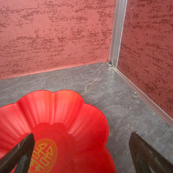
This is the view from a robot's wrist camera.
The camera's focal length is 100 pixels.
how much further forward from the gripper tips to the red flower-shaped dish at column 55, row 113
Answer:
5.0 in
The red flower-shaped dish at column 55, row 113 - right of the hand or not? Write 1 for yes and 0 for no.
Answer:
0
